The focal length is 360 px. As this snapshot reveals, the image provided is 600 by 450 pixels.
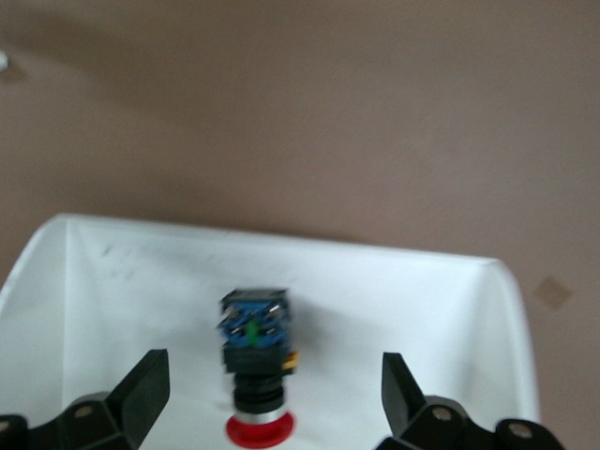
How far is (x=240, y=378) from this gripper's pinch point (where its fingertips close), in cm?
8.1

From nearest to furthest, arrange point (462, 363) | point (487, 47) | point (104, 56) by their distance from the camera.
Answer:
point (462, 363) < point (487, 47) < point (104, 56)

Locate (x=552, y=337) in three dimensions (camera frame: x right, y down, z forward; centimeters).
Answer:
(24.4, 10.8, 35.0)

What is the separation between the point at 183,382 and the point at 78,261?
0.127m

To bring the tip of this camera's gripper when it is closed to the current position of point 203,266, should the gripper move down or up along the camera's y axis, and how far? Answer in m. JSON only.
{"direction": "up", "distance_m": 0.031}

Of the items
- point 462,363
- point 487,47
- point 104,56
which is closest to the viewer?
point 462,363

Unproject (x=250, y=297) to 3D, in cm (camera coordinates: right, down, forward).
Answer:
(-3.4, 4.7, 23.7)

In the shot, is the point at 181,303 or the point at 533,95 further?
the point at 533,95

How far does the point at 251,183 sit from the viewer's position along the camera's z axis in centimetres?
35.3

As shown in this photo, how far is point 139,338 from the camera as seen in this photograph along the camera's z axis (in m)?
0.279

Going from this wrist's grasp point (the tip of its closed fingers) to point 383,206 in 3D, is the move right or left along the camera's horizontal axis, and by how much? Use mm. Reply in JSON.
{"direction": "right", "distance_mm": 89}

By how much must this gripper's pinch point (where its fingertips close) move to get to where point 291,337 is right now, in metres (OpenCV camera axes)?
(0.002, 0.026, 0.116)

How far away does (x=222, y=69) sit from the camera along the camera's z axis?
1.124ft

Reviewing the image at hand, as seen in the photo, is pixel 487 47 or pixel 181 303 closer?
pixel 181 303

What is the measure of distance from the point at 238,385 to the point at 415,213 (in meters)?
0.220

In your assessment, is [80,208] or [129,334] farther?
[80,208]

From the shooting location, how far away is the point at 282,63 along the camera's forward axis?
0.338 meters

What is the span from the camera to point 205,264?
261mm

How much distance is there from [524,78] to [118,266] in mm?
376

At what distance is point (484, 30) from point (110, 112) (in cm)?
36.0

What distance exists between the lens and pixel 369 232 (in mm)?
351

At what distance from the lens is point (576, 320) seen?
34.7cm

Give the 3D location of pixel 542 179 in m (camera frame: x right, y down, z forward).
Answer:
(0.223, -0.044, 0.333)

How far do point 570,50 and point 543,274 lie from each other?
20.4 cm

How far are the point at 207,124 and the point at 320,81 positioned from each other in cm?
11.5

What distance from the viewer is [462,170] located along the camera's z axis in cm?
33.8

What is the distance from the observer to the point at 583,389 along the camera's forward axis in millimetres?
354
